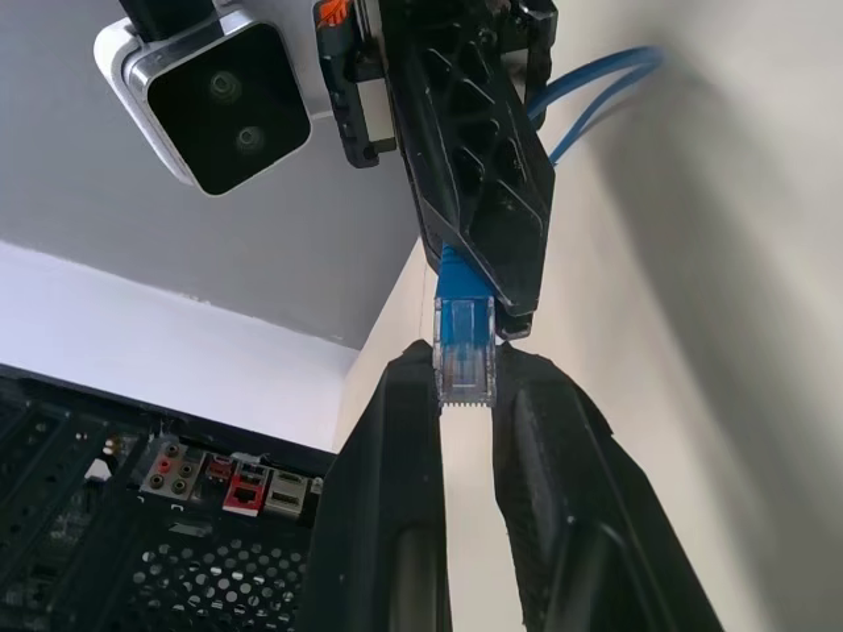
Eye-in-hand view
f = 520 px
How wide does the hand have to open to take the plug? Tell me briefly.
1.0 centimeters wide.
